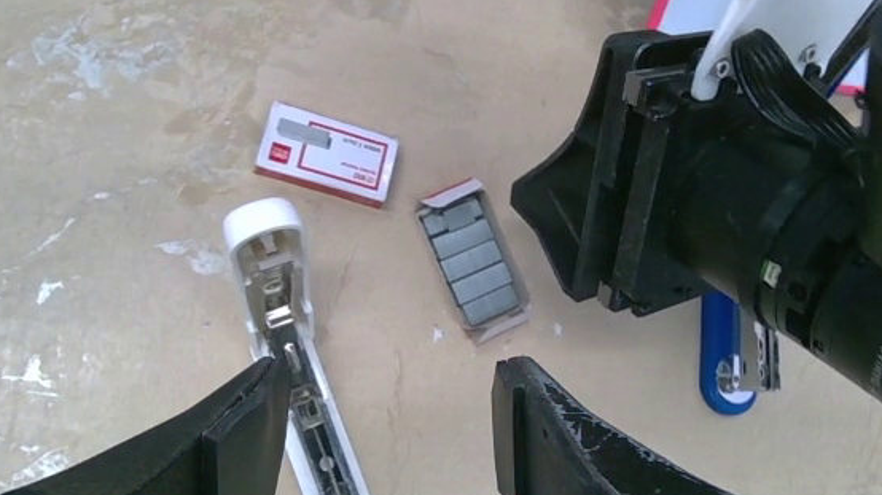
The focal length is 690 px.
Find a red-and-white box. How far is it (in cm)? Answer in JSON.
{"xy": [323, 155], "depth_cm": 35.3}
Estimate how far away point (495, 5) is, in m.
0.418
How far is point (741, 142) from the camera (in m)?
0.211
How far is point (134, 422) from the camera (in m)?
0.319
